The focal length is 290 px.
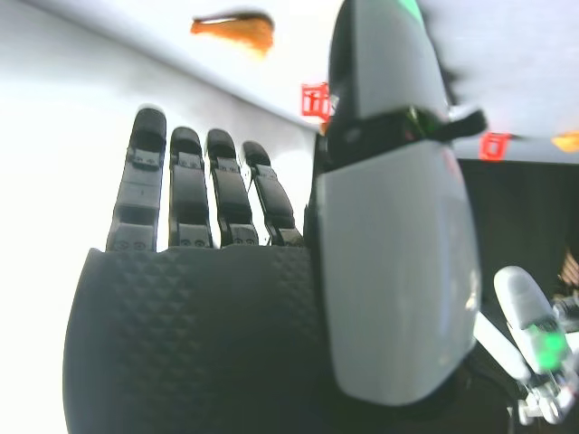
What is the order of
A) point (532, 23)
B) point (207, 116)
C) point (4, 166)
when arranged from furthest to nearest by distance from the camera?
point (207, 116) > point (4, 166) > point (532, 23)

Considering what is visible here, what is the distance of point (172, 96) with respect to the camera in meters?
0.392

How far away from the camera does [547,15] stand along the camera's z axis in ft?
0.593

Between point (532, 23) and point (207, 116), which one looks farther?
point (207, 116)

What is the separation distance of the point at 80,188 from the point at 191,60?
0.207 m

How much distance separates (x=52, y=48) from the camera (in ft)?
0.907

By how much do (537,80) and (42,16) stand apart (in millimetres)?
489

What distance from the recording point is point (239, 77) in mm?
391

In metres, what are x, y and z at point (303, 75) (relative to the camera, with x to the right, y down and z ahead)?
(0.014, -0.187, 0.354)

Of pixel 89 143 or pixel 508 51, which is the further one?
pixel 89 143

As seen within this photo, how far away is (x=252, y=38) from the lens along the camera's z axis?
0.827ft

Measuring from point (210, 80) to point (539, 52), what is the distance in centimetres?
38.4

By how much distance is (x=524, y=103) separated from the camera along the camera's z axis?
0.321m

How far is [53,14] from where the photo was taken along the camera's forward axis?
0.881ft

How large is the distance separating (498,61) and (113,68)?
404mm

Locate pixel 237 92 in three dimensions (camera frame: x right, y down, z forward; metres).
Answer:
(-0.089, -0.214, 0.458)

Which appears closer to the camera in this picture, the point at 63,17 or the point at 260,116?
the point at 63,17

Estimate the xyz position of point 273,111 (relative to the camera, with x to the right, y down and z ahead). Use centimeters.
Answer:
(-3.5, -21.3, 53.5)

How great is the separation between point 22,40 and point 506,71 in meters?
0.461

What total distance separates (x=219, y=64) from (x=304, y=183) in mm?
321

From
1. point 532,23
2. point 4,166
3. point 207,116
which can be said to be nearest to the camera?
point 532,23

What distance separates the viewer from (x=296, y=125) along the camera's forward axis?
23.39 inches

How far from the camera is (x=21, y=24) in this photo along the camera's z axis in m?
0.254
